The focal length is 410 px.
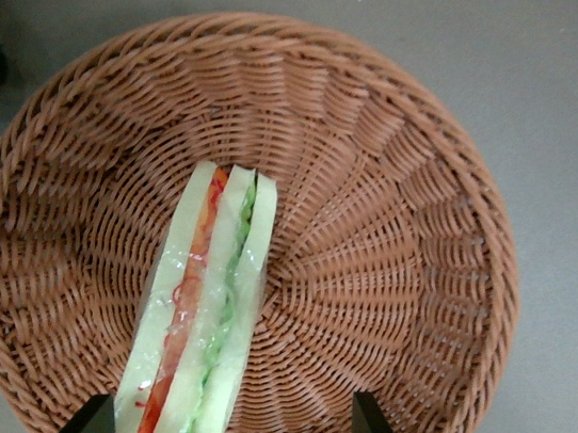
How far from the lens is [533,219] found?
25.5 cm

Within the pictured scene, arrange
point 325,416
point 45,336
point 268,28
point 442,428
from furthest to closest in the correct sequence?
1. point 325,416
2. point 45,336
3. point 442,428
4. point 268,28

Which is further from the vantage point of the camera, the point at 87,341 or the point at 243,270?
the point at 87,341

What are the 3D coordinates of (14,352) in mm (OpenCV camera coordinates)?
(-157, 78, 233)

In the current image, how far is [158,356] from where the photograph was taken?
16.9cm

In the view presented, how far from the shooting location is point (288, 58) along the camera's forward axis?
0.662 ft

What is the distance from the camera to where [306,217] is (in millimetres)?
245

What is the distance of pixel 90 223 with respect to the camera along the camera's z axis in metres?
0.26

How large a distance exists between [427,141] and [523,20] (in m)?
0.11

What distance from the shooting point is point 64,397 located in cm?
24.8

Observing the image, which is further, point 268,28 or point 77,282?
point 77,282

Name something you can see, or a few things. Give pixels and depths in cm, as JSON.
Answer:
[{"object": "basket", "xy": [396, 240], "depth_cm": 24.7}, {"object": "sandwich", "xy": [204, 315], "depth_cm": 18.3}]

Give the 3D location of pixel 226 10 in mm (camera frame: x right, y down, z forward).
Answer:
(-36, -120, 245)

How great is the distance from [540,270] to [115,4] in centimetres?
30.7

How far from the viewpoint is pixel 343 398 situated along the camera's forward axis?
0.26 metres

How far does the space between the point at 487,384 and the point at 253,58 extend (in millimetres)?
209

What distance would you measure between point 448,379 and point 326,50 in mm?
187

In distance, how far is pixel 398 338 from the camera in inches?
10.12
